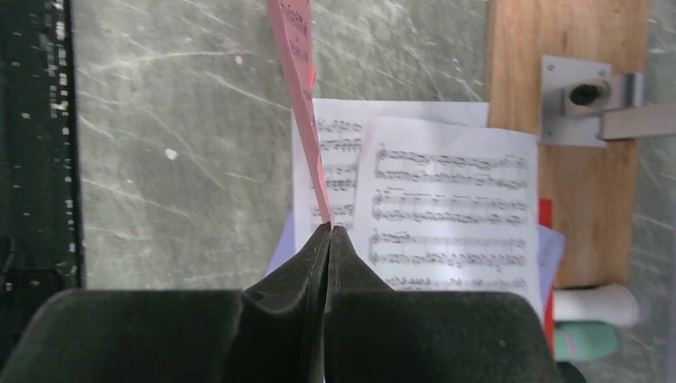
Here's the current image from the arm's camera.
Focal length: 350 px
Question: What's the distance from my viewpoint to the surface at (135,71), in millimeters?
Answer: 301 mm.

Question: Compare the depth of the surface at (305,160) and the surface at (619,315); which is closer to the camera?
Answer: The surface at (305,160).

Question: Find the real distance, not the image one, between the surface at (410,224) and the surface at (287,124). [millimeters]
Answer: 161 mm.

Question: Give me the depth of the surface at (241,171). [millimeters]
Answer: 328 mm.

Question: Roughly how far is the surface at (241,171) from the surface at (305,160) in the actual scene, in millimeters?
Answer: 61 mm.

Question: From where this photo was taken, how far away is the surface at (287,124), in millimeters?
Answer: 336 mm.

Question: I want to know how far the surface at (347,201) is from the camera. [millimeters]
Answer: 349 mm.

